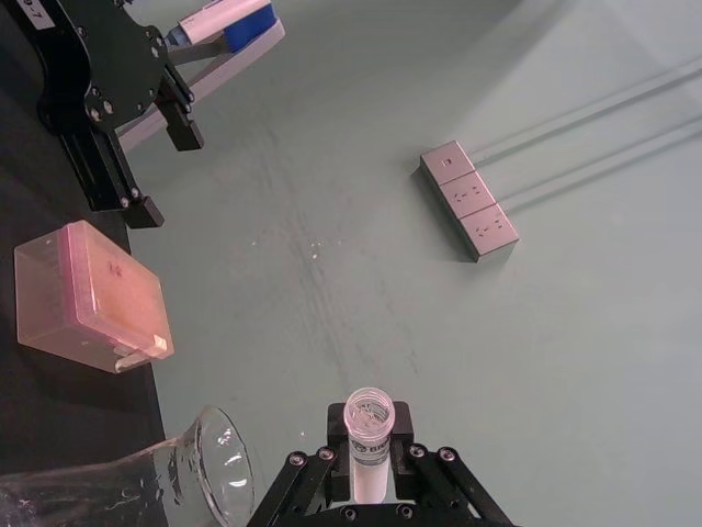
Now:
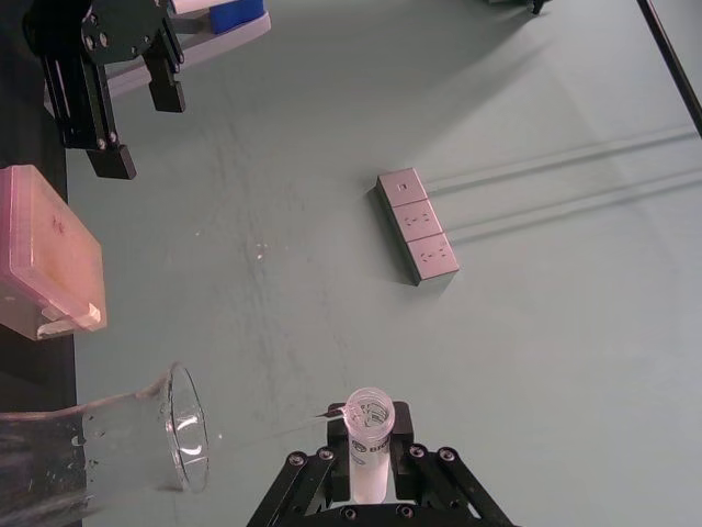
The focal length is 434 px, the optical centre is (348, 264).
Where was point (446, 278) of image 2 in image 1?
[507, 249]
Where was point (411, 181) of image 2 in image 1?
[456, 155]
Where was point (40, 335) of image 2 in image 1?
[118, 369]
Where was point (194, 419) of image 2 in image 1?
[239, 456]
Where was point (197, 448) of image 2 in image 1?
[243, 480]
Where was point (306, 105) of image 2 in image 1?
[338, 97]
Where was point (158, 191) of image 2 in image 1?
[212, 209]
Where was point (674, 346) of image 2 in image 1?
out of view
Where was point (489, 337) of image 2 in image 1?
[562, 305]
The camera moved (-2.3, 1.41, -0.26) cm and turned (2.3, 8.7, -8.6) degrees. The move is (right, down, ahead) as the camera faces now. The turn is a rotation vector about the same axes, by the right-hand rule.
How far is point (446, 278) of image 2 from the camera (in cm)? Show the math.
Match in image 1: (507, 249)
Lens distortion: small
With the camera's turn undone = (507, 249) rotated by (-2.3, -8.7, 8.6) degrees = (435, 285)
Disparity in x = 435 − 446 = -11 px
Pixels from centre = 435 − 348 = 87 px
Depth = (focal length × move right − pixels from centre × move ahead) ÷ disparity = (434 × (-2.3) − 87 × (-0.26)) ÷ (-11) = (-998.2 − (-22.62)) ÷ (-11) = -975.58 ÷ (-11) = 88.7 cm
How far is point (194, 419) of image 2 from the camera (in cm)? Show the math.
Match in image 1: (239, 456)
Lens distortion: small
With the camera's turn undone = (239, 456) rotated by (-2.3, -8.7, 8.6) degrees = (131, 464)
Disparity in x = 131 − 194 = -63 px
Pixels from centre = 131 − 348 = -217 px
Depth = (focal length × move right − pixels from centre × move ahead) ÷ disparity = (434 × (-2.3) − (-217) × (-0.26)) ÷ (-63) = (-998.2 − 56.42) ÷ (-63) = -1054.62 ÷ (-63) = 16.7 cm
